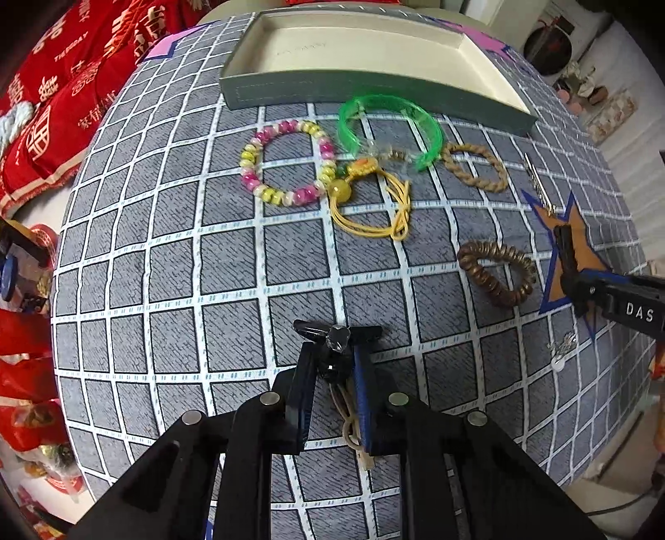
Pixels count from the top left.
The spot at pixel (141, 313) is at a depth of 4.9 inches.
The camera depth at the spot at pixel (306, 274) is 5.4 inches.
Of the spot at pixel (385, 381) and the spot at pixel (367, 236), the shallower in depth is the spot at pixel (385, 381).
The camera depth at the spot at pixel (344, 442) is 4.7 inches.
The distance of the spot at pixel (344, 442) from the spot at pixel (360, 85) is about 9.4 inches.
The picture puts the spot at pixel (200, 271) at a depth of 5.2 inches.
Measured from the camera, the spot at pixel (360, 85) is 6.0 inches away.
